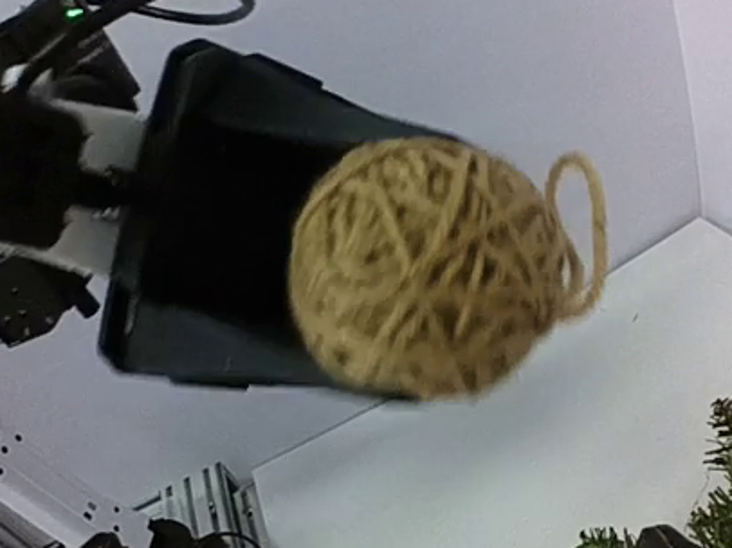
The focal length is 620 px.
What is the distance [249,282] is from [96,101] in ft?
0.367

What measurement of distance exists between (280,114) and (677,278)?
28.31 inches

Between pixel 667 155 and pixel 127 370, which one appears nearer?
pixel 127 370

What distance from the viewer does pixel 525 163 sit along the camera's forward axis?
669mm

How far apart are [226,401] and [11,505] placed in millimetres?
299

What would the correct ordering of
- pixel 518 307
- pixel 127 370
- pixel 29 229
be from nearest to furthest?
pixel 518 307, pixel 29 229, pixel 127 370

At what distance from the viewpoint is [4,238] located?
0.126 meters

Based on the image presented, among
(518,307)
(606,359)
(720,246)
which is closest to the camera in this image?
(518,307)

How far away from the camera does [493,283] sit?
0.352 ft

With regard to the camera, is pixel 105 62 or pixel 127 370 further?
pixel 105 62

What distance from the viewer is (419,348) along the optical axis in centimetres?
10.8

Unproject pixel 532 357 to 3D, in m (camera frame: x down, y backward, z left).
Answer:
(0.102, -0.728, -0.201)

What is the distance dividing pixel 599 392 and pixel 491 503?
0.175 meters

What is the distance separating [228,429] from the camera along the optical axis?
72.0cm

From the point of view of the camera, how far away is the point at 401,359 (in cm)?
10.8

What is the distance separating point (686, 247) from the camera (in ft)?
2.491

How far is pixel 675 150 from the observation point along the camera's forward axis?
73.0 centimetres

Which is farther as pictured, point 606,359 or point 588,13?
point 606,359

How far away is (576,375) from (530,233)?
24.30 inches

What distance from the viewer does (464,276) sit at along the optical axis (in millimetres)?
107

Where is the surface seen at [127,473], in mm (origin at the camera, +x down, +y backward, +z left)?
(248, -708, 297)

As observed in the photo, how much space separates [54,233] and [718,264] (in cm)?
78.0

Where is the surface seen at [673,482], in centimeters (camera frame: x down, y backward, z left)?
(20.3, -52.5, -29.4)
